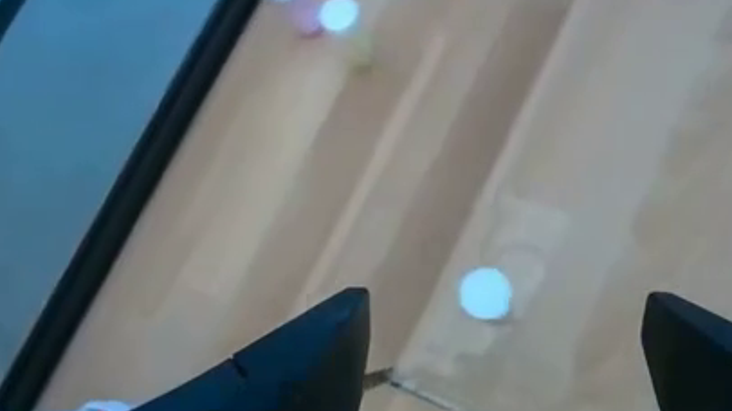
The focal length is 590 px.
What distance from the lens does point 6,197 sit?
1556 mm

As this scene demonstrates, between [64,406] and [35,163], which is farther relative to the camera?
[35,163]

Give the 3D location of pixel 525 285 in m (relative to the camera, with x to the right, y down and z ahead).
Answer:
(0.099, 0.050, 0.351)

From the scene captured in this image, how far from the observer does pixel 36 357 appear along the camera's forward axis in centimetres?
46.0

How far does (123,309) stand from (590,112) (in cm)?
36.8

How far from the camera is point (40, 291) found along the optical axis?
57.85 inches

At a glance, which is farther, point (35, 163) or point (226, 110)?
point (35, 163)

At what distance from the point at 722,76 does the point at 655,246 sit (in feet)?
0.40

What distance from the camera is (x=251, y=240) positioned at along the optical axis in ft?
1.49

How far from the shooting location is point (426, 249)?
417mm

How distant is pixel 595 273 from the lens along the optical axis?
1.120ft

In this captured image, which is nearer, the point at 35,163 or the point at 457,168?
the point at 457,168

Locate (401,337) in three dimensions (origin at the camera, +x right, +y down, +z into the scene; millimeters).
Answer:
(25, 93, 408)

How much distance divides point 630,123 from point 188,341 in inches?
13.66

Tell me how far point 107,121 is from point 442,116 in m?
1.30

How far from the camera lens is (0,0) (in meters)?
1.71

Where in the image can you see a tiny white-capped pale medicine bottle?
(487,294)

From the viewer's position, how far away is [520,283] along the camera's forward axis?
13.86 inches
